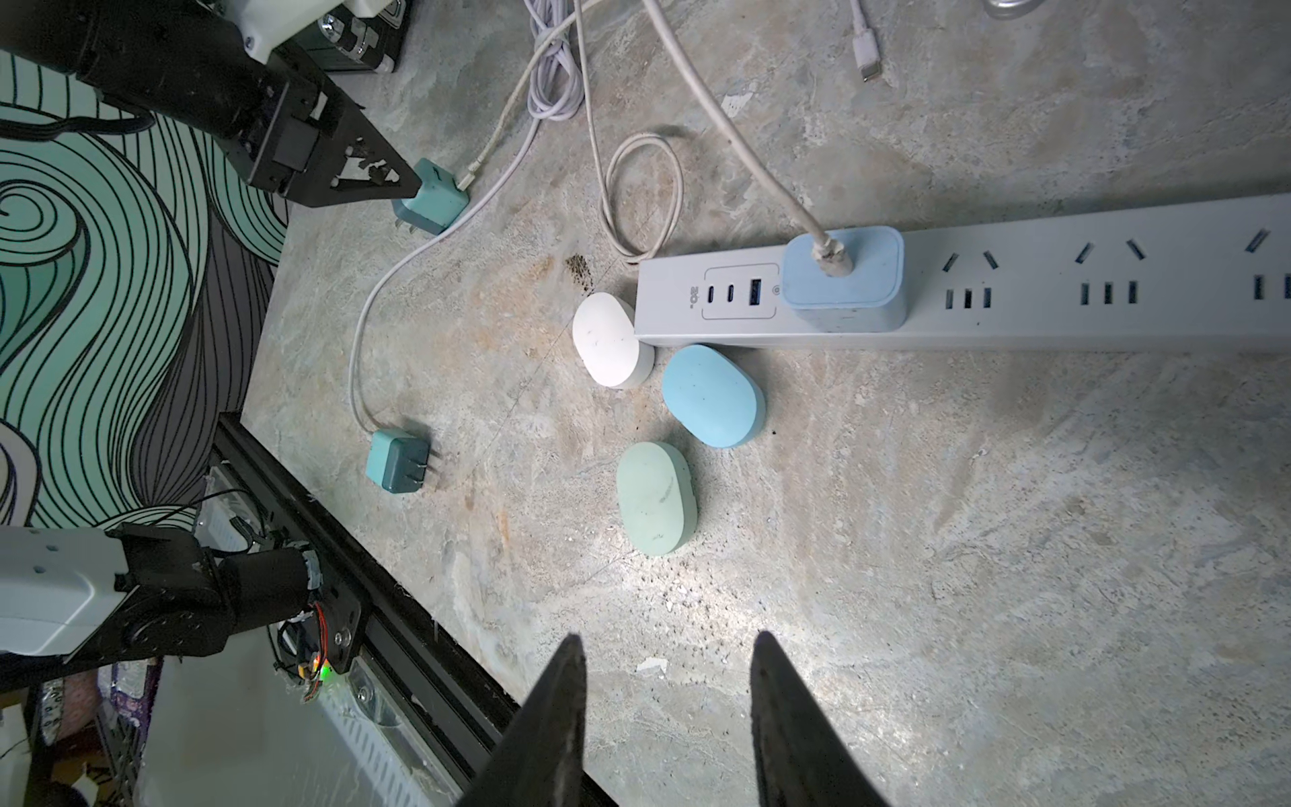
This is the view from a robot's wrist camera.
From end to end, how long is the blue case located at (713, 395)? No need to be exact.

around 60 millimetres

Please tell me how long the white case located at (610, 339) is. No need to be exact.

around 62 millimetres

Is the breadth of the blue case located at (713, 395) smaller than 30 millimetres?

no

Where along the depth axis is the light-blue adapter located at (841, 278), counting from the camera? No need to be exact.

around 166 millimetres

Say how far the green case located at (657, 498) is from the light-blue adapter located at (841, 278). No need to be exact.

around 139 millimetres

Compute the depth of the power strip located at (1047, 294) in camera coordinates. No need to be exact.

around 172 millimetres

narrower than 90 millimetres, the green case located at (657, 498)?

yes

